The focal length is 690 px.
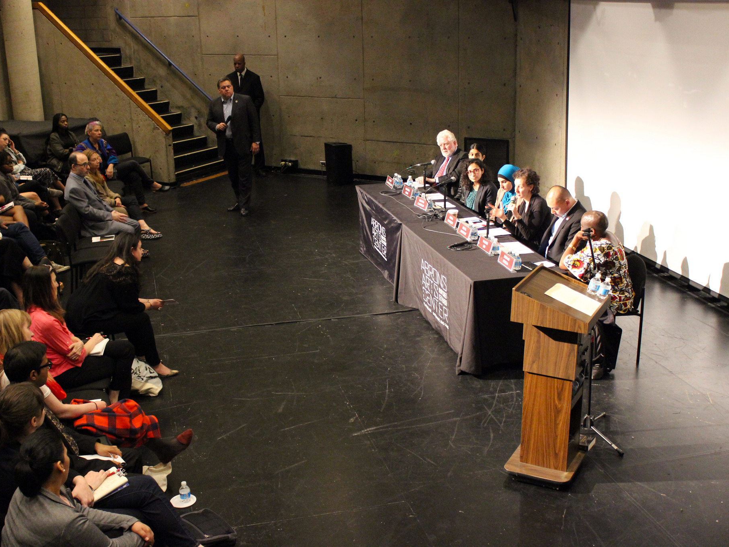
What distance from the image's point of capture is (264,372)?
4.72 metres

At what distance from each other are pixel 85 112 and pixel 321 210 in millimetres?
4263

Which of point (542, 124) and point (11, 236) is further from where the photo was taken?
point (542, 124)

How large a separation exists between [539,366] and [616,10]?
4749 millimetres

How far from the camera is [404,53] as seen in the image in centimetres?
956

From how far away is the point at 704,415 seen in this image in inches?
159

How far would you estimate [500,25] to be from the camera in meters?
8.74

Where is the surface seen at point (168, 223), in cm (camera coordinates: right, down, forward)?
(-238, -61, 838)

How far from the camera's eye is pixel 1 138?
7.48 metres

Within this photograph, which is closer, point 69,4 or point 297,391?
point 297,391

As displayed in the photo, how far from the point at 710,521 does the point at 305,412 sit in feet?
7.32

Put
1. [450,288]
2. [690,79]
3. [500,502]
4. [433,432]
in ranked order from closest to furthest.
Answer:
[500,502]
[433,432]
[450,288]
[690,79]

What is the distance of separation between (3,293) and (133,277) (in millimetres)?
1111

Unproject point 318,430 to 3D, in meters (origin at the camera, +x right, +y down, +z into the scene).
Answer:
(-0.27, 0.92, 4.03)

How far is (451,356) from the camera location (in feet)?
16.0

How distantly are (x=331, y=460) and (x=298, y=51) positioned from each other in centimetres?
795

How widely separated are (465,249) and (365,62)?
5679mm

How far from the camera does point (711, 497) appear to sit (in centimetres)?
334

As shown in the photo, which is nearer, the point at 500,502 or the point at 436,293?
the point at 500,502

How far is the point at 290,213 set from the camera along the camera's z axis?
8.73m

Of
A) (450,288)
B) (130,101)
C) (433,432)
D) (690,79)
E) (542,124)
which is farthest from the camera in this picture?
(130,101)

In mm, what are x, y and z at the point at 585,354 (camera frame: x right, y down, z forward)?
(1166, 425, 3652)

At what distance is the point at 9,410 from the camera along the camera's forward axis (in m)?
2.62
